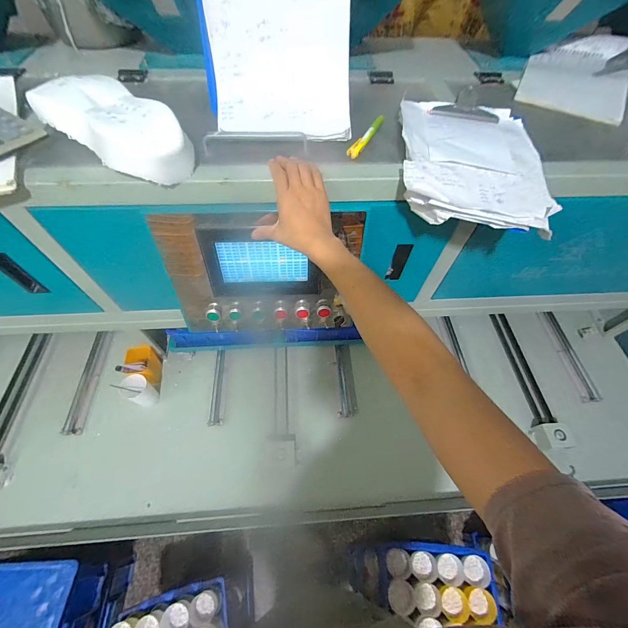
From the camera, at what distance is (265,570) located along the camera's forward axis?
104.0 cm

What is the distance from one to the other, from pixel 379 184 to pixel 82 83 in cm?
46.4

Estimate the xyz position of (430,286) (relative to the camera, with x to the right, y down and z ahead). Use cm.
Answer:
(26.5, -6.3, 68.6)

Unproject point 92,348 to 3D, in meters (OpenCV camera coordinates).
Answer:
(-0.644, 0.100, 0.877)

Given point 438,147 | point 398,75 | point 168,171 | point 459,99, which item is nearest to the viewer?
point 168,171

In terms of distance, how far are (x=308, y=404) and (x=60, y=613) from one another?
74.2 centimetres

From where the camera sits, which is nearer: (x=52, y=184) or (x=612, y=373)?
(x=52, y=184)

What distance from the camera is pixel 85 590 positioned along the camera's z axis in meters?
0.767

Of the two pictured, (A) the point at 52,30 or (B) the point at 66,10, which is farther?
(A) the point at 52,30

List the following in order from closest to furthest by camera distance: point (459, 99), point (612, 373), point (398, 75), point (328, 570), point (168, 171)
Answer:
point (168, 171) < point (459, 99) < point (398, 75) < point (612, 373) < point (328, 570)

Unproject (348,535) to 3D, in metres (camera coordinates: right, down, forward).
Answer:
(0.118, 0.770, 1.051)

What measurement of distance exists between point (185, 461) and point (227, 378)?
9.12 inches

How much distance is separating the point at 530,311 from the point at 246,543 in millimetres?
1275

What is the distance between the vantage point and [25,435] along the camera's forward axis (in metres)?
0.772

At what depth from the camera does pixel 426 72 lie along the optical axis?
2.067 feet

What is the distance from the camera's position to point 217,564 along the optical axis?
1026mm

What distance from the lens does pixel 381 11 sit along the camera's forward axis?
0.529m

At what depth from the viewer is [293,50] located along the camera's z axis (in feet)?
1.490

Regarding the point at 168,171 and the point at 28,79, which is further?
the point at 28,79

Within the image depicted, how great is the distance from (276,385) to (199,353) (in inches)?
10.32

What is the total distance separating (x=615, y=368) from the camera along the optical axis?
3.002ft

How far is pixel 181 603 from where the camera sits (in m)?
0.750

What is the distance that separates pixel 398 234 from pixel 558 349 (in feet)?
2.526
